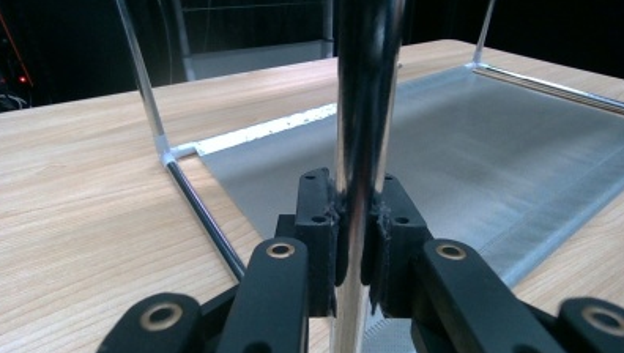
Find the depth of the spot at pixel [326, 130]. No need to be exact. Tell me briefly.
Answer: From the viewpoint of this photo, the spot at pixel [326, 130] is 37 cm away.
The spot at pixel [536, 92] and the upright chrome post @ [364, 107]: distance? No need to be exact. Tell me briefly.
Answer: From the spot at pixel [536, 92] to the upright chrome post @ [364, 107] it is 51 cm.
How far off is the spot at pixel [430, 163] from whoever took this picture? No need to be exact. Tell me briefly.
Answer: The camera is separated from the spot at pixel [430, 163] by 31 cm.
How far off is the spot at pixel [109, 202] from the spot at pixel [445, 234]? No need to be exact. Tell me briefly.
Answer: Going straight from the spot at pixel [445, 234] to the spot at pixel [109, 202] covers 25 cm.
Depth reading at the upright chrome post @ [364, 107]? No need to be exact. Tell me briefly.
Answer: The camera is separated from the upright chrome post @ [364, 107] by 7 cm.
